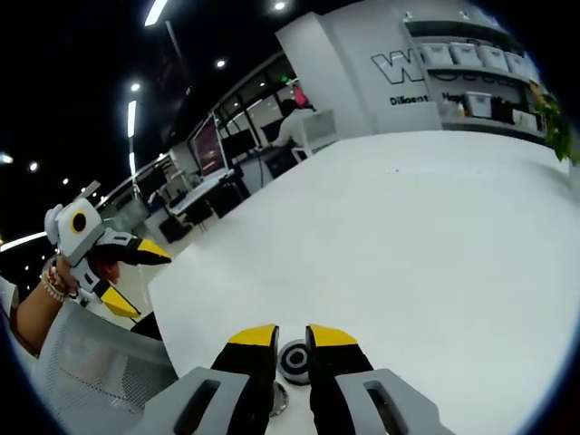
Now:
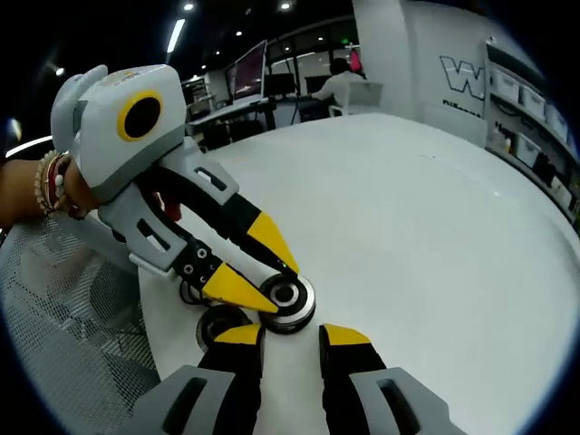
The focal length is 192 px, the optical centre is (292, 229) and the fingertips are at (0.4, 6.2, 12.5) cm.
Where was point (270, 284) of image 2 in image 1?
[284, 352]
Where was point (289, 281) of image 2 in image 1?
[298, 347]
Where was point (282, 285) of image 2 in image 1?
[294, 351]
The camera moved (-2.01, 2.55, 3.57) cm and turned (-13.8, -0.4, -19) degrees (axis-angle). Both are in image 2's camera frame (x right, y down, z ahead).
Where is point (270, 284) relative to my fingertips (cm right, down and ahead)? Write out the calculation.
In image 1: (284, 352)
Lens distortion: too large to triangulate
Depth by eye ≈ 13.5 cm
Right of the camera = (x - centre x) · depth / focal length = (270 - 292) · 13.5 / 192 = -1.5 cm
Down from the camera = (y - centre y) · depth / focal length = (284 - 229) · 13.5 / 192 = 3.9 cm
From the fingertips = (right, down, depth) - fingertips = (-1.5, 3.9, 13.5) - (0.4, 6.2, 12.5) = (-1.9, -2.3, 1.0) cm
Between the fingers? no
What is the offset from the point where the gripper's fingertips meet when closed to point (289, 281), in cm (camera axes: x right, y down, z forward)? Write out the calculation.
In image 1: (298, 347)
Lens distortion: too large to triangulate
Depth by eye ≈ 13.5 cm
Right of the camera = (x - centre x) · depth / focal length = (289 - 292) · 13.5 / 192 = -0.2 cm
Down from the camera = (y - centre y) · depth / focal length = (281 - 229) · 13.5 / 192 = 3.7 cm
From the fingertips = (right, down, depth) - fingertips = (-0.2, 3.7, 13.5) - (0.4, 6.2, 12.5) = (-0.6, -2.5, 1.0) cm
Between the fingers? no
